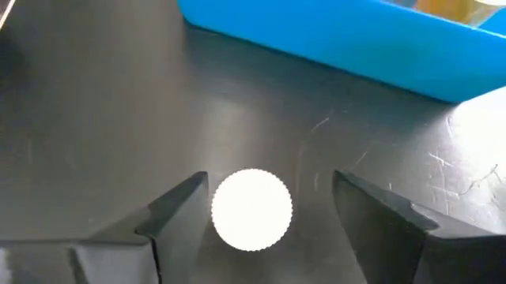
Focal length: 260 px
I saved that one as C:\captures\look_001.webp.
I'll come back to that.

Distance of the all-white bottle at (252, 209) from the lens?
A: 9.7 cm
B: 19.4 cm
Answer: A
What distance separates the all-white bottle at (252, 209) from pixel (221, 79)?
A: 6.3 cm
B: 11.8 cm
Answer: B
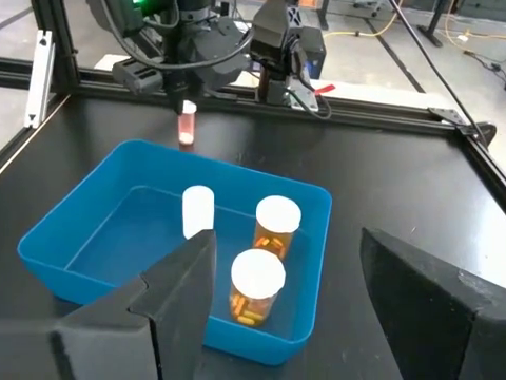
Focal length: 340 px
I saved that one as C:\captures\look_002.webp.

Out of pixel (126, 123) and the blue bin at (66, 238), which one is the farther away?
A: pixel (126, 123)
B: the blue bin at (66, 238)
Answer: A
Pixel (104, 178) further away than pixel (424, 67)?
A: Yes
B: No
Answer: B
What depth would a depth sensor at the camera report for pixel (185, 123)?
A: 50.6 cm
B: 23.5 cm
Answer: A
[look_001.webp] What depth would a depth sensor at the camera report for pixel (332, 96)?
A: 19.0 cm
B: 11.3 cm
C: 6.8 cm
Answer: A
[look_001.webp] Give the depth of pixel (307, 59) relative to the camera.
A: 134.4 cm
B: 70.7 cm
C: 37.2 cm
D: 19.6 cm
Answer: D
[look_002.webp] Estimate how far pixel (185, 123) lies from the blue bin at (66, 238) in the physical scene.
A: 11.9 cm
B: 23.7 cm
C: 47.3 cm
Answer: B
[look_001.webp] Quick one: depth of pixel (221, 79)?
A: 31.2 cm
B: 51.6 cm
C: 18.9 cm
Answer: C
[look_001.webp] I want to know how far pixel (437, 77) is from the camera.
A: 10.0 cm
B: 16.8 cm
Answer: B
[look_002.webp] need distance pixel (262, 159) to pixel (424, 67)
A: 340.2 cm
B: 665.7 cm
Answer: A
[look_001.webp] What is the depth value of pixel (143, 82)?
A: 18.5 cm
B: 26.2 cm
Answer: A
